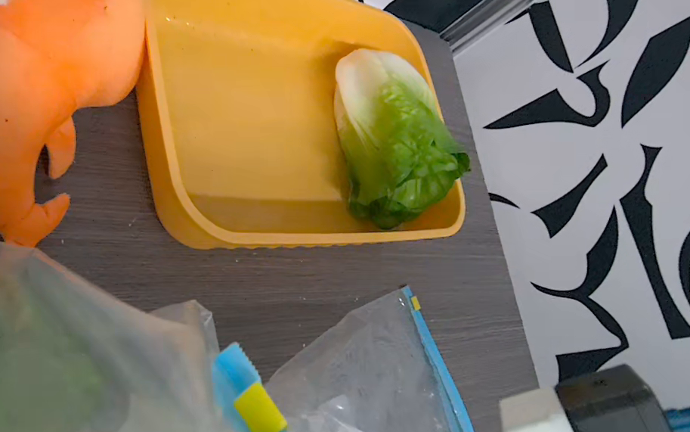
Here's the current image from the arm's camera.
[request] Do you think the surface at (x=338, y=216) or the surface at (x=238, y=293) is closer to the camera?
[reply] Should be the surface at (x=238, y=293).
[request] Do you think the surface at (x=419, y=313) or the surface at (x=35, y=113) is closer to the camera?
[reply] Should be the surface at (x=35, y=113).
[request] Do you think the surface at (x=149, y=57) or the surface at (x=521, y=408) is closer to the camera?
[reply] Should be the surface at (x=521, y=408).
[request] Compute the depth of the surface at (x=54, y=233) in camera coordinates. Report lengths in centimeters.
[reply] Its depth is about 33.5 centimeters.
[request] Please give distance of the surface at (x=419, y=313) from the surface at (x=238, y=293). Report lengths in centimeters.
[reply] They're about 23.2 centimeters apart.
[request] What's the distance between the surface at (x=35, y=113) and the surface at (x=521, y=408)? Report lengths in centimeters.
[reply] It comes to 30.0 centimeters.
